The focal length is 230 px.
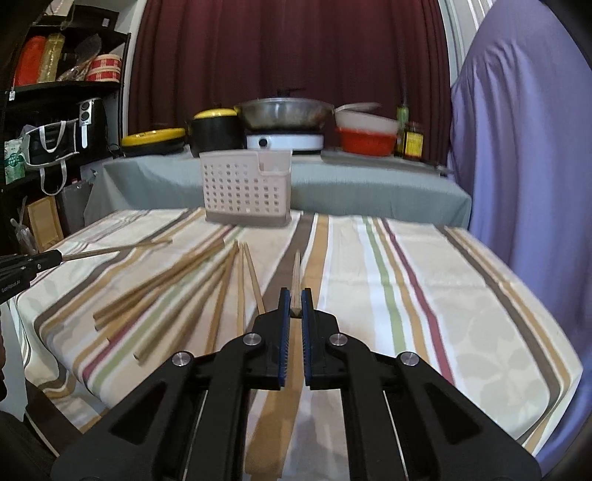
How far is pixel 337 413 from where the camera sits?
0.125 m

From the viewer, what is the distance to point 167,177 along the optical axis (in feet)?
2.045

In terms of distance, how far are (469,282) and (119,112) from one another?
60.98 inches

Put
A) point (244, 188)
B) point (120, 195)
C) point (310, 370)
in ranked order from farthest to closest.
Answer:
point (120, 195) → point (244, 188) → point (310, 370)

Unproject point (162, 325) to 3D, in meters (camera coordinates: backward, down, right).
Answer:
(-0.193, 0.089, -0.136)

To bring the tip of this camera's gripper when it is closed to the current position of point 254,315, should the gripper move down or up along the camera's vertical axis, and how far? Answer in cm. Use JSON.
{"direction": "down", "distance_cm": 4.2}

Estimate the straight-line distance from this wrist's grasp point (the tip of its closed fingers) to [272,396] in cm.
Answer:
8.4

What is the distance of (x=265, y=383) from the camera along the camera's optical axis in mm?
65

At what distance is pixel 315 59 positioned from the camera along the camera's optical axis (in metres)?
0.820

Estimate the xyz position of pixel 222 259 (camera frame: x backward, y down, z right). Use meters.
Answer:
(-0.324, 0.030, -0.109)

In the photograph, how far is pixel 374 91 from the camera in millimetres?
860

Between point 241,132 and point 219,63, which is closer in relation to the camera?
point 241,132

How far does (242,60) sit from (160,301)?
1.180 m

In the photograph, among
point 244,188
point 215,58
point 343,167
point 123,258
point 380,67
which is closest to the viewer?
point 123,258

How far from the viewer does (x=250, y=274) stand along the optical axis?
0.291 metres

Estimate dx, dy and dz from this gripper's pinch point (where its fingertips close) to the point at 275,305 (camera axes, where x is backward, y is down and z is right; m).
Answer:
(-0.109, 0.035, -0.023)

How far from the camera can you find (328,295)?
0.833 feet

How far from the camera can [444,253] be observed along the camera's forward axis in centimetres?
34.8

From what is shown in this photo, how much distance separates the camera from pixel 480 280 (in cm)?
26.2

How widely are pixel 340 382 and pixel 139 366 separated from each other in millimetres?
183

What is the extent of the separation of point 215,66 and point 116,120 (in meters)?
0.624

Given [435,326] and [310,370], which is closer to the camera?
[310,370]

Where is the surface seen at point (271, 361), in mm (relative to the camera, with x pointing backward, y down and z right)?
(-71, 43, -9)

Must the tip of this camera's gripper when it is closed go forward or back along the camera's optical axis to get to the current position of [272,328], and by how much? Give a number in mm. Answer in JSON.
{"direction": "back", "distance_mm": 39}

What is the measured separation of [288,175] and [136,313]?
341mm

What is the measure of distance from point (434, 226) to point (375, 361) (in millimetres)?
507
